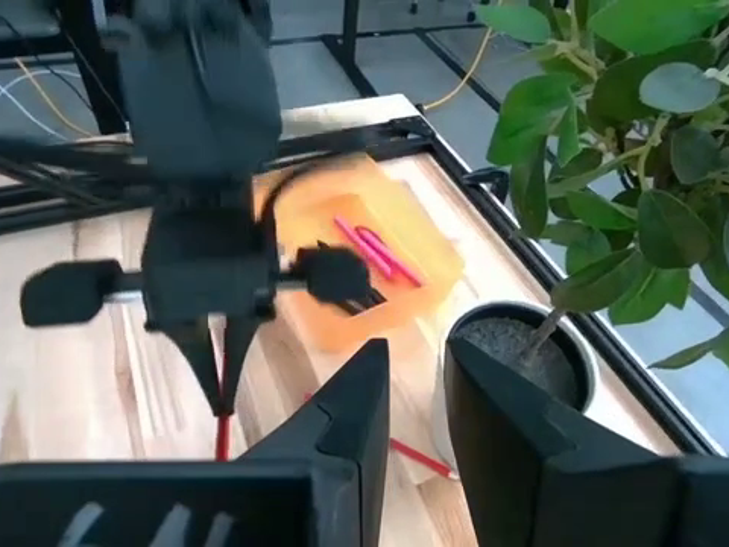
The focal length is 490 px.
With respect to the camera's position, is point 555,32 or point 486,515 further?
point 555,32

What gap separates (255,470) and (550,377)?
433mm

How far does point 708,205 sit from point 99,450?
1.670ft

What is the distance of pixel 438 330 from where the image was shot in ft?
1.936

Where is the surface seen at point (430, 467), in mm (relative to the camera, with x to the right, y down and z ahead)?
(65, 190, 480)

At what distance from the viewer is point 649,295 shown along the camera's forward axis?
8.33 inches

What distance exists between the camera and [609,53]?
0.190 metres

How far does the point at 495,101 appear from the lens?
2637 mm

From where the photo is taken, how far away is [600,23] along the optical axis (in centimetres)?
17.1

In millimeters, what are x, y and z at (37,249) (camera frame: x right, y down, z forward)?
(-411, -29, 622)

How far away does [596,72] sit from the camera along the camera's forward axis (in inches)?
7.62

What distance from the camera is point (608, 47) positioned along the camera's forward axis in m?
0.189

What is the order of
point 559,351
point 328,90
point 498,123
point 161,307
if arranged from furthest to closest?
point 328,90, point 559,351, point 161,307, point 498,123

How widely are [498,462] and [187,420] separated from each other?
1.561 ft

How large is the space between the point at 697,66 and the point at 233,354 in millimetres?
260

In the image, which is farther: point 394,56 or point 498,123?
point 394,56

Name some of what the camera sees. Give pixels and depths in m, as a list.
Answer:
- orange tray (435,249): 0.673 m

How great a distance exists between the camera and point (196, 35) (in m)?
0.205
